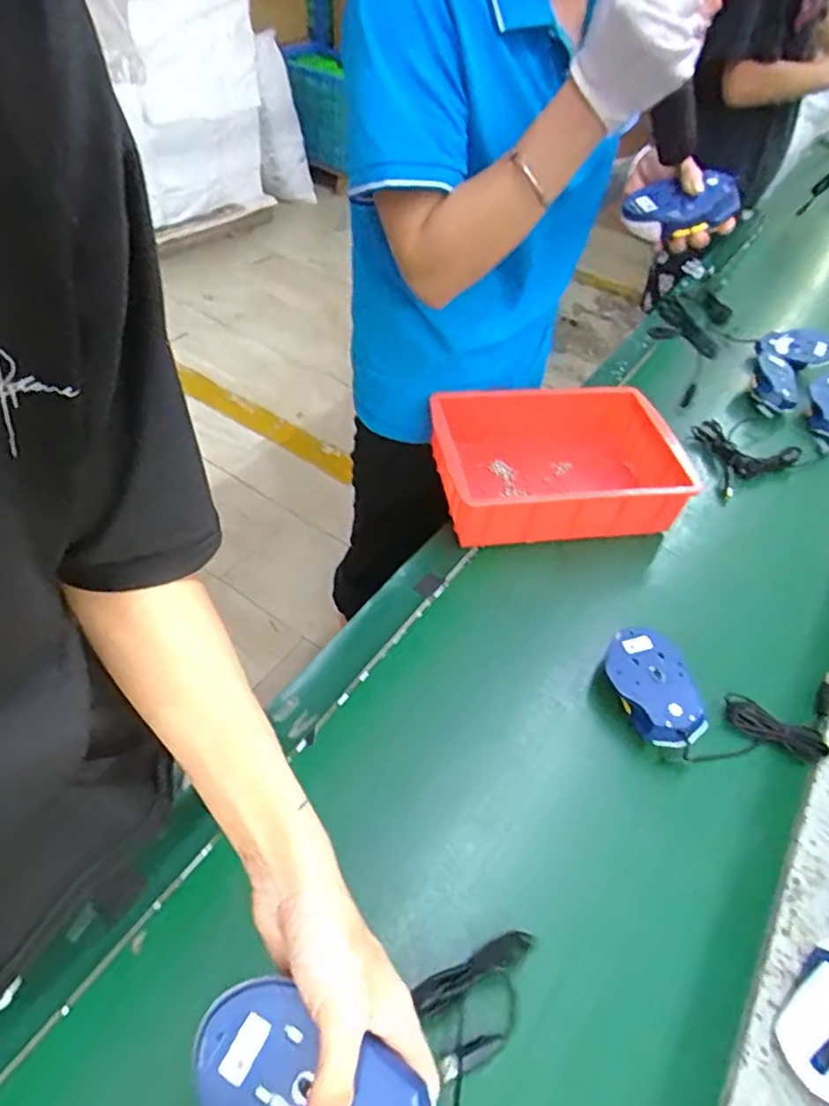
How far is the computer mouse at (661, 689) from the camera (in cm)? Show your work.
Edge pixels: (623, 629), (687, 748)
Real size ≈ 13.2 cm
Size in pixels = √((687 - 623)² + (748 - 629)²) = 135 px
Focal length ≈ 620 px
Distance = focal length × real size / size in pixels = 620 × 13.2 / 135 = 60.6 cm
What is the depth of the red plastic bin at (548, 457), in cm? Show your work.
Edge pixels: (436, 471), (685, 452)
Real size ≈ 31.9 cm
Size in pixels = √((685 - 436)² + (471 - 452)²) = 250 px
Distance = focal length × real size / size in pixels = 620 × 31.9 / 250 = 79.1 cm
